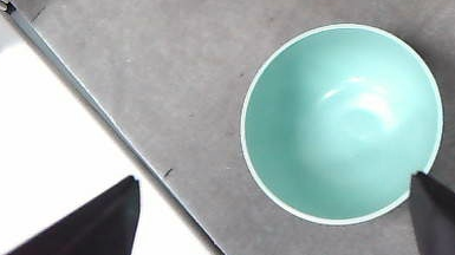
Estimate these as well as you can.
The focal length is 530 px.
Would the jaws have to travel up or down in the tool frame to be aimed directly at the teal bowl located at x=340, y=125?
down
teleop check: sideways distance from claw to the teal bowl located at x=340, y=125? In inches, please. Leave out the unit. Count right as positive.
+1.8
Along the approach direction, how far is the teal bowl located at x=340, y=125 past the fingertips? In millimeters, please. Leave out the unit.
218
